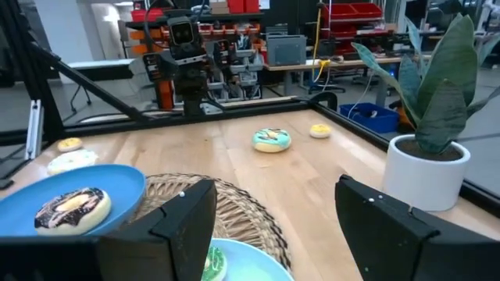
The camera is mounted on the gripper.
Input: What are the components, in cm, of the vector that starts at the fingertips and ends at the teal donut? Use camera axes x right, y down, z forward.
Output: [2.8, -2.6, 41.0]
